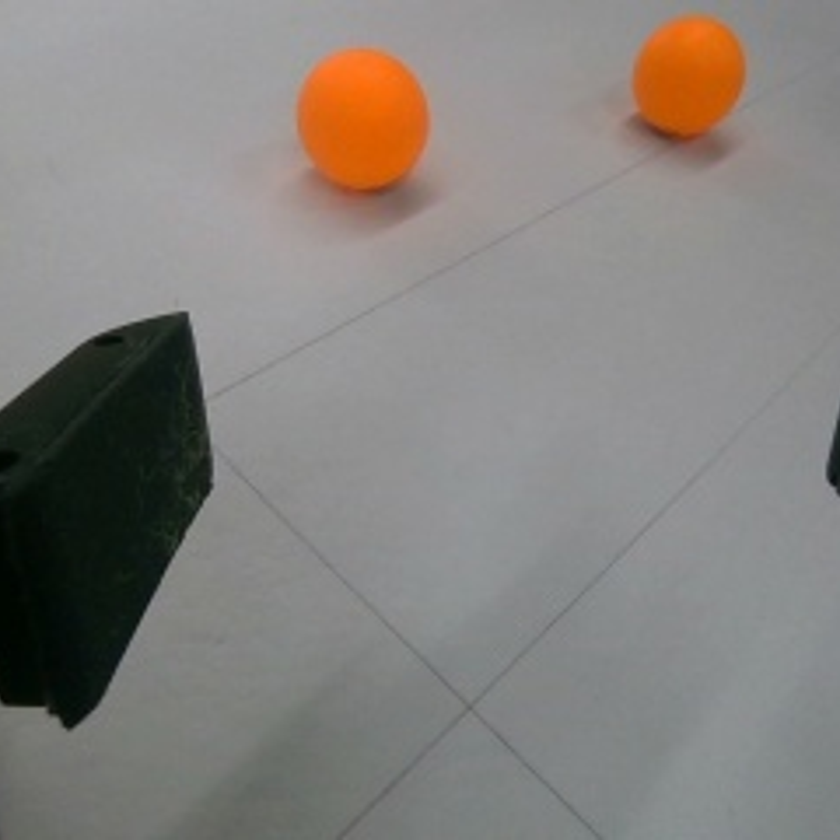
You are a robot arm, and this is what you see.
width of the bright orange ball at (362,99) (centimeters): 4
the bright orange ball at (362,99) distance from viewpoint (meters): 0.21
